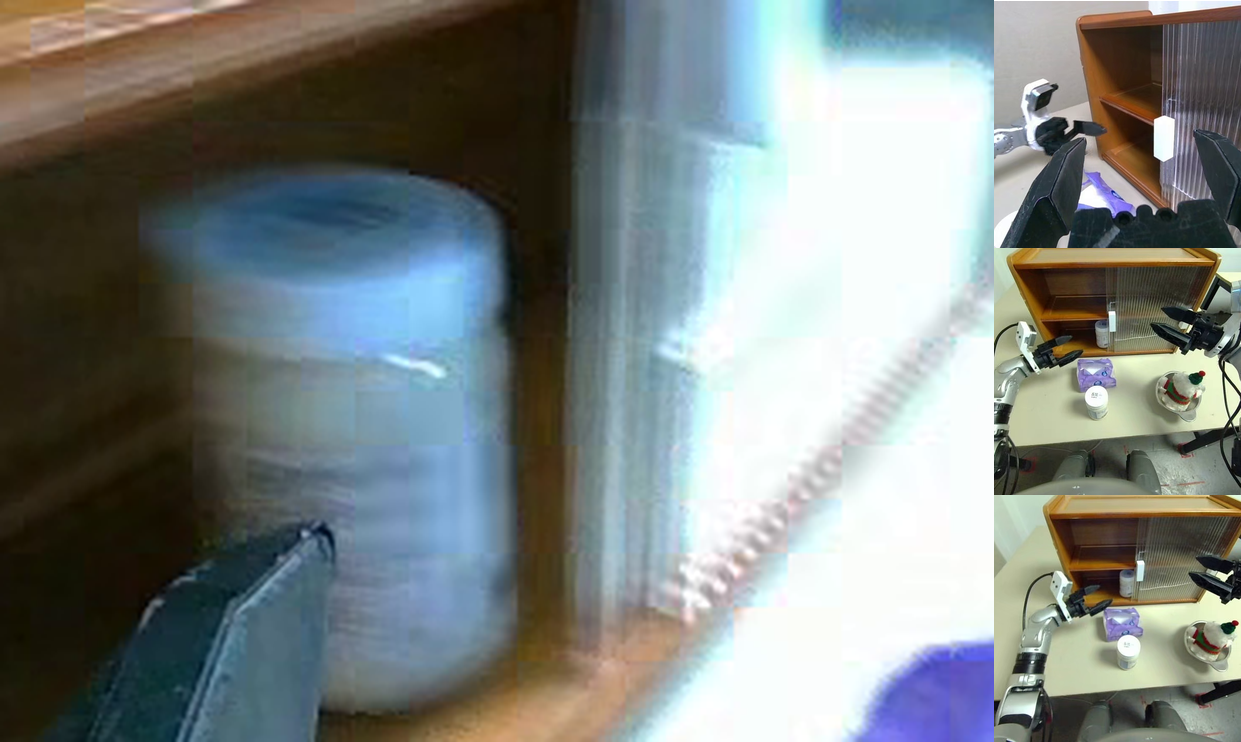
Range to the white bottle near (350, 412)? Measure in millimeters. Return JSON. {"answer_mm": 249}
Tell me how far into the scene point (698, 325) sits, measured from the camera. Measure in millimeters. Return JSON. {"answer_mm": 273}
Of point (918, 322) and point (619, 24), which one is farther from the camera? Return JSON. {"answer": "point (918, 322)"}
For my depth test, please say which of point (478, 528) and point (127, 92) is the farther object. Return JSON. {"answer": "point (478, 528)"}
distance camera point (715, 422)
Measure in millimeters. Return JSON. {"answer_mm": 297}
